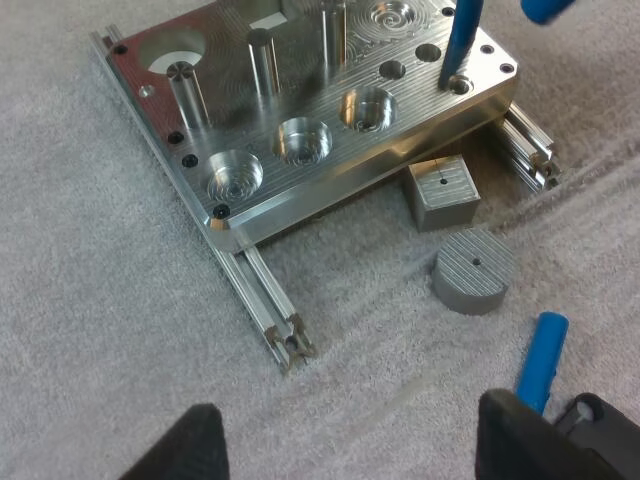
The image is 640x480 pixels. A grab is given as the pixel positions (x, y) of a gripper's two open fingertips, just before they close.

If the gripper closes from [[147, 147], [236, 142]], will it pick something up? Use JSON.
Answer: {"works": false, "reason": "misses"}

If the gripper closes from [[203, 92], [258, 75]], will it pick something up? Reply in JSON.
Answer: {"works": false, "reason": "finger_hits_object"}

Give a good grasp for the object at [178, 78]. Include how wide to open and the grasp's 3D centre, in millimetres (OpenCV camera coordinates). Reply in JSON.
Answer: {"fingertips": [[162, 113], [220, 98]], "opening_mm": 39, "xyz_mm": [-91, -94, 396]}

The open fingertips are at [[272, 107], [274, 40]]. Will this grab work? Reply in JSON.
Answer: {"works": true}

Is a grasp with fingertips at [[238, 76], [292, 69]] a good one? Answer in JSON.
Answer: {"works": true}

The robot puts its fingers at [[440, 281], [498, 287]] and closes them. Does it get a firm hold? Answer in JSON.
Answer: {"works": false, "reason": "too_narrow"}

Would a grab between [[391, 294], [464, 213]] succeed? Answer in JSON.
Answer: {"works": false, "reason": "slips"}

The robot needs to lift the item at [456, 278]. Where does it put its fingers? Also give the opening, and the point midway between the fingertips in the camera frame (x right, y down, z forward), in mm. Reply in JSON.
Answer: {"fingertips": [[419, 258], [522, 298]], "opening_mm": 71, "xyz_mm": [91, 18, 403]}

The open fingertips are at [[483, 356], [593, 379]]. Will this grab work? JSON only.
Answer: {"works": true}

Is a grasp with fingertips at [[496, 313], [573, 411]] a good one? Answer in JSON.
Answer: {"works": false, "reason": "blocked"}

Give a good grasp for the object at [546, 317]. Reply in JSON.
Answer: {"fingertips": [[507, 348], [572, 375]]}

